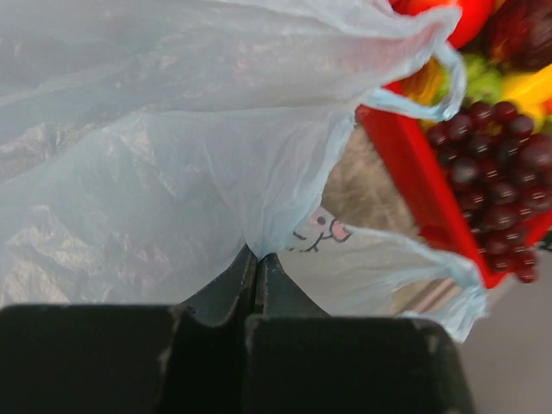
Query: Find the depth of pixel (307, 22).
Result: 223 mm
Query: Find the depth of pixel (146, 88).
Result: 248 mm
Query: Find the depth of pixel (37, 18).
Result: 222 mm
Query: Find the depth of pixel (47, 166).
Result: 237 mm
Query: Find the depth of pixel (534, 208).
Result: 261 mm
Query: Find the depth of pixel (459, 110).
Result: 272 mm
